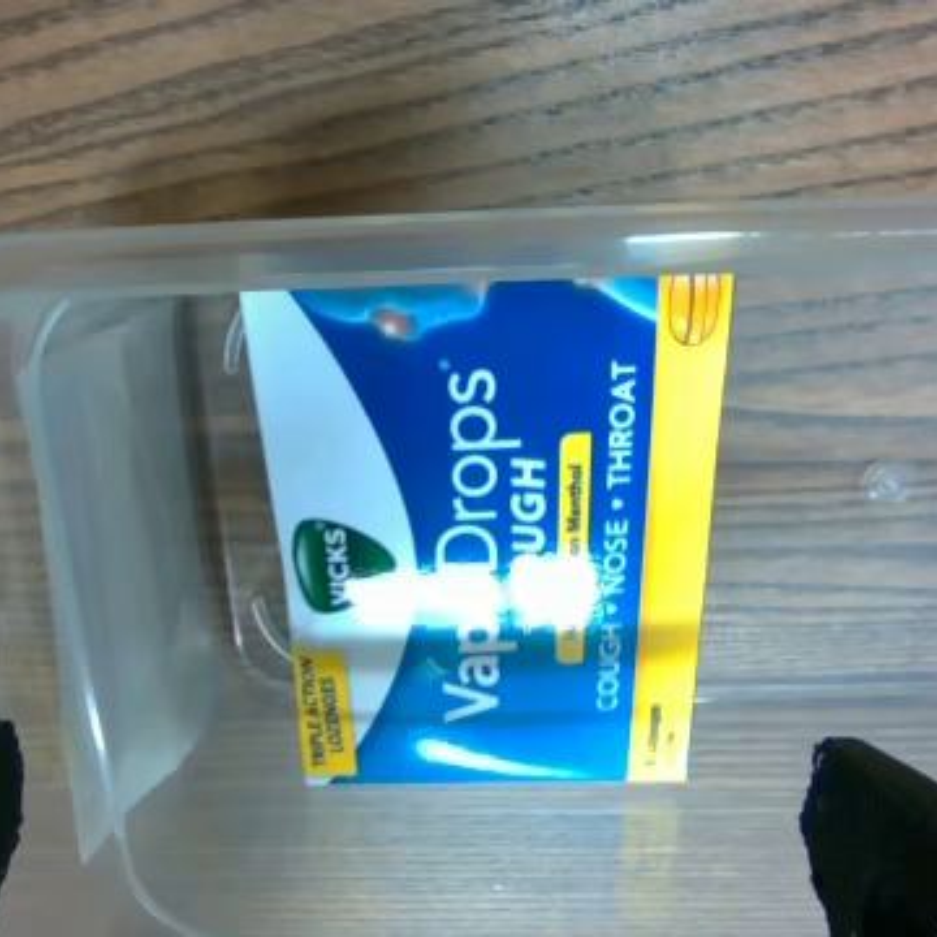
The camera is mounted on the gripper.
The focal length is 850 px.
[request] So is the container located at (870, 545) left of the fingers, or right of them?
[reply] That's right.
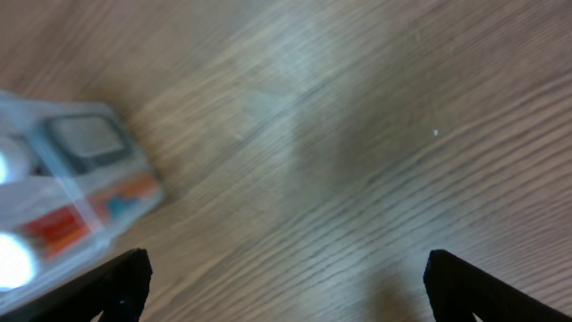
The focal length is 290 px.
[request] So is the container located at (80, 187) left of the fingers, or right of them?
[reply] That's left.
